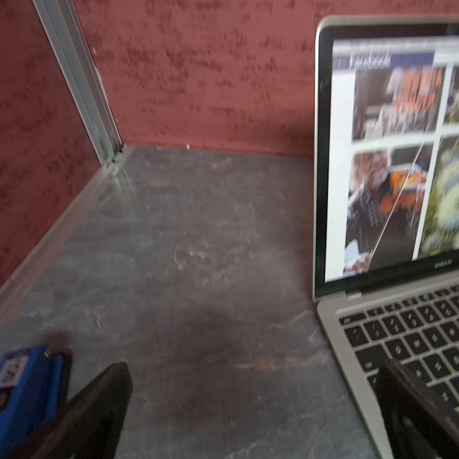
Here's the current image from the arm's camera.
Q: Align with the laptop near (x=453, y=107): left or right?
A: From what I can see, right.
Q: In the gripper frame, how far must I translate up or down so I'm aligned with the laptop near (x=453, y=107)?
A: Offset is 2.9 inches up.
Q: If we only count the gripper's forward direction, how far is the laptop near (x=453, y=107) from the fingertips?
A: 6.7 inches or so.
